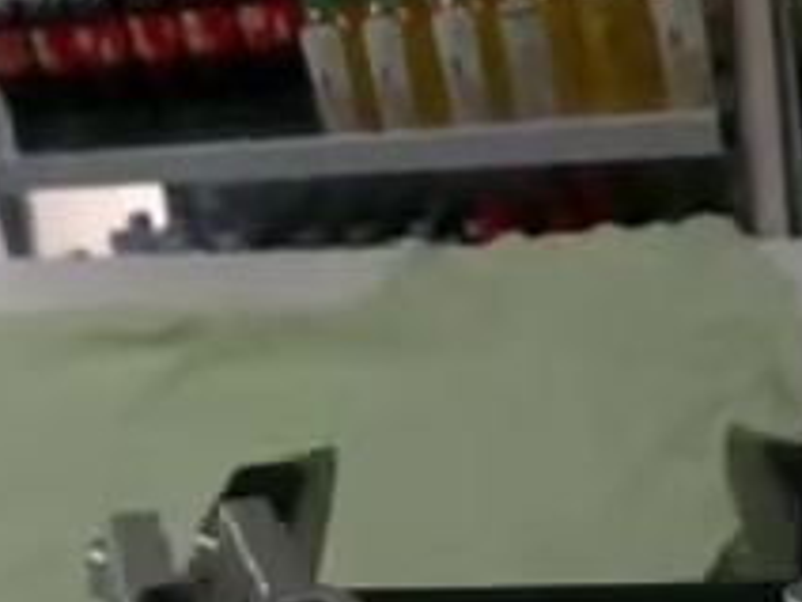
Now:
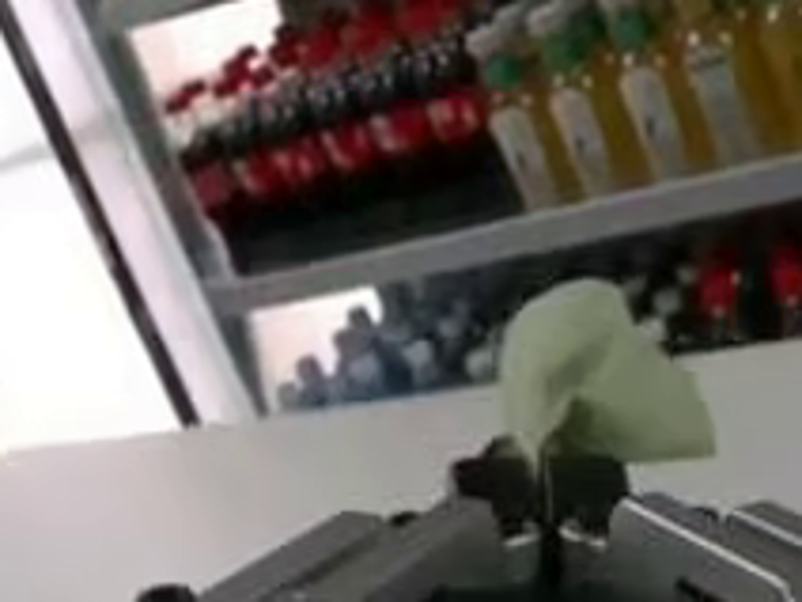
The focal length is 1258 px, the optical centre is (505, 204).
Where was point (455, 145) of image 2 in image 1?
[263, 54]
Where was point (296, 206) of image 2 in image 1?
[93, 89]
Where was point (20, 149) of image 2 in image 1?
out of view
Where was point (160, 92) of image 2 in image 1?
out of view
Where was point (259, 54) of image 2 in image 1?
out of view
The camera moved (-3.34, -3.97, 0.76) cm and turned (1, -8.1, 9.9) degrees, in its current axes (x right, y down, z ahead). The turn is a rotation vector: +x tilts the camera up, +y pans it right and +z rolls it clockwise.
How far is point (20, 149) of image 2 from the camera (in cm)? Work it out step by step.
In image 1: out of view, so can't triangulate
Estimated depth ~ 257.8 cm
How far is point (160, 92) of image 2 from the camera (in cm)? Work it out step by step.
In image 1: out of view, so can't triangulate
Estimated depth ~ 233.1 cm
